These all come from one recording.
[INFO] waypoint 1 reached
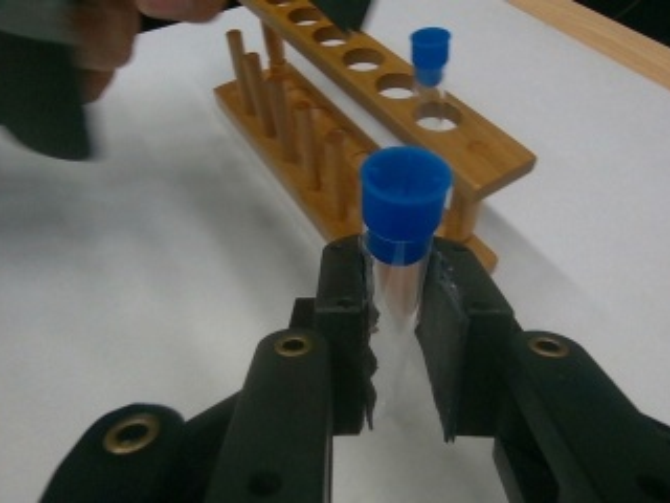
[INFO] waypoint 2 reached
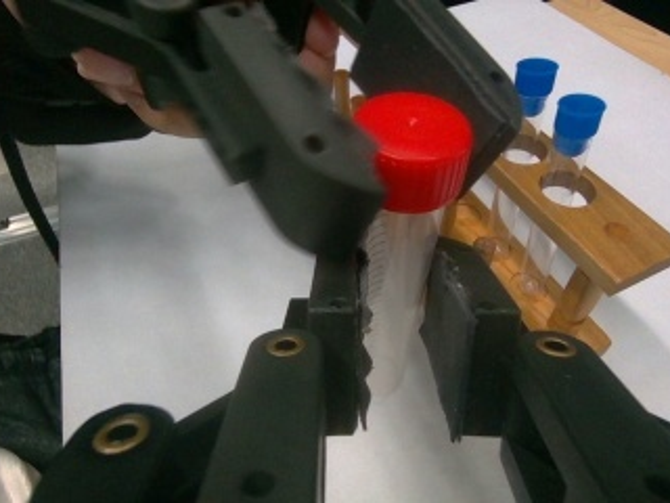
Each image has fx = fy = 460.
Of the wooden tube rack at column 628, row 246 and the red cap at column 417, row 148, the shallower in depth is the red cap.
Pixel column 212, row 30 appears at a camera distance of 0.074 m.
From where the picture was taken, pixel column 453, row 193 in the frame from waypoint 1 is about 0.212 m away.
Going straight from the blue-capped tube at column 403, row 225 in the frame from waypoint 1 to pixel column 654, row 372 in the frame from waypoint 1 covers 0.216 m.
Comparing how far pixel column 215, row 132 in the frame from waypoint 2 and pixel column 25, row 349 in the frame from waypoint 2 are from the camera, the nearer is pixel column 215, row 132 in the frame from waypoint 2.
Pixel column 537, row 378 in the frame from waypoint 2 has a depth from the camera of 0.063 m.
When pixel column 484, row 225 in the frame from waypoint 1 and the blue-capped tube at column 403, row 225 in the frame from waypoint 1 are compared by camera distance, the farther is pixel column 484, row 225 in the frame from waypoint 1.
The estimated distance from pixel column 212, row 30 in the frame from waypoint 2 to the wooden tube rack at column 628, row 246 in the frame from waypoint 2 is 0.162 m.
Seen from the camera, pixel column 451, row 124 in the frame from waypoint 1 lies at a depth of 0.214 m.
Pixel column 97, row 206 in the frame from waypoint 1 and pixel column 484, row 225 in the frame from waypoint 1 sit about 0.250 m from each other.
